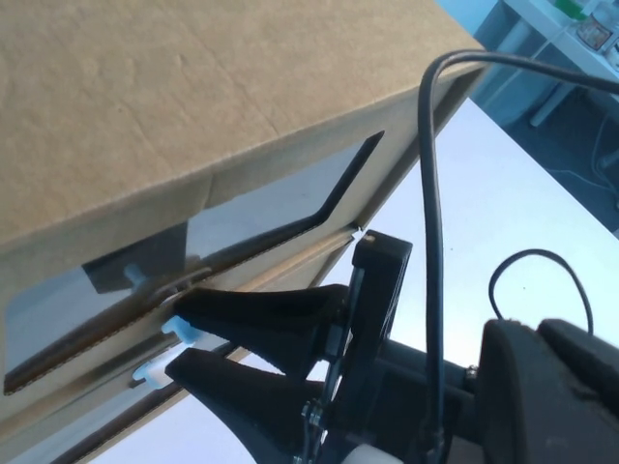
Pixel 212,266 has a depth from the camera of 26 cm.
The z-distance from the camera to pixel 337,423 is 22 cm.
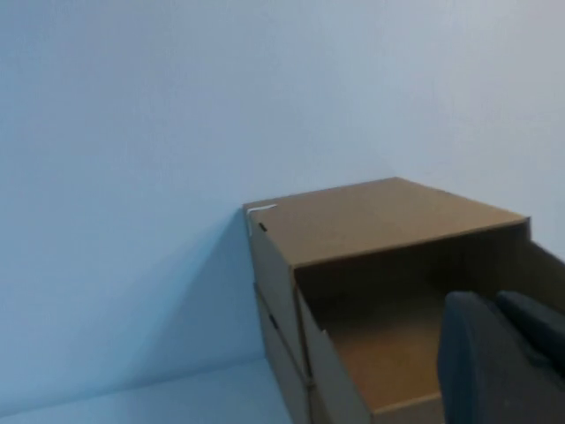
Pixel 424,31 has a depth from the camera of 70 cm.
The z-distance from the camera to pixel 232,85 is 66 cm.
